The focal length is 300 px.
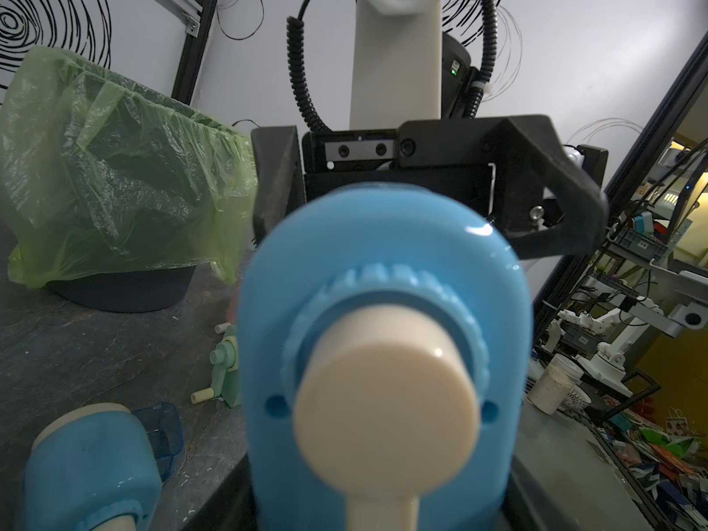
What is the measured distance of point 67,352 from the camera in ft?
1.073

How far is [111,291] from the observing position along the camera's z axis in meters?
0.385

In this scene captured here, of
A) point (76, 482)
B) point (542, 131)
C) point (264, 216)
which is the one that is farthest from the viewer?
point (76, 482)

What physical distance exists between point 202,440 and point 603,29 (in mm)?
947

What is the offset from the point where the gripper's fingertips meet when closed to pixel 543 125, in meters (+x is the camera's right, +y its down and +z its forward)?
(0.075, -0.108, 0.029)

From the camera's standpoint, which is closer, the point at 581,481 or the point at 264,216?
the point at 581,481

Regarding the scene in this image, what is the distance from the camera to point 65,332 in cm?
34.6

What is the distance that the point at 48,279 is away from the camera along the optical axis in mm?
330

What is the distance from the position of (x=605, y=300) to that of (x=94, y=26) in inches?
44.78

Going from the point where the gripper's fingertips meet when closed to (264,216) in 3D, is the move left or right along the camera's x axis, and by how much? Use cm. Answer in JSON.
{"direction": "left", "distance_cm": 3.4}

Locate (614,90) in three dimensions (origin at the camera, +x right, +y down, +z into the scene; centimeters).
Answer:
(55.3, -34.7, 59.0)

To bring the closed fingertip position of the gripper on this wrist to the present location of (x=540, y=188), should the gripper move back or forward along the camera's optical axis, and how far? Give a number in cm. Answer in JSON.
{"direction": "forward", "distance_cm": 3.6}

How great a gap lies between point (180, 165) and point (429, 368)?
355 mm

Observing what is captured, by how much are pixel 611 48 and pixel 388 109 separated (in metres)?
0.753

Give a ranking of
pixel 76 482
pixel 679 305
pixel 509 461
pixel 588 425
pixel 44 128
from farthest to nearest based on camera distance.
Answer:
pixel 588 425 > pixel 679 305 > pixel 44 128 > pixel 76 482 > pixel 509 461

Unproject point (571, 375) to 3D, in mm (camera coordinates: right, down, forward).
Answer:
(502, 237, 645)

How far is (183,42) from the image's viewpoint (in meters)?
0.742

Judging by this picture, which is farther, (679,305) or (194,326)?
(679,305)

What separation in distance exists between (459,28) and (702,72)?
48.2 centimetres

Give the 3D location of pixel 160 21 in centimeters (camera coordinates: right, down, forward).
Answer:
(-41.4, -49.3, 67.7)

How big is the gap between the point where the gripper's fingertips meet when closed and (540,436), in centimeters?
64.2

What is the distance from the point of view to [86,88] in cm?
29.7

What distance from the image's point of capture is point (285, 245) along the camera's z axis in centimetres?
5.6

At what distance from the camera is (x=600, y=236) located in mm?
87

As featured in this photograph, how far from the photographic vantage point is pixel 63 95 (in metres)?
0.296

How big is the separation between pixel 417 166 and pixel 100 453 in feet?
0.771

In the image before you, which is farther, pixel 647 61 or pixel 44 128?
pixel 647 61
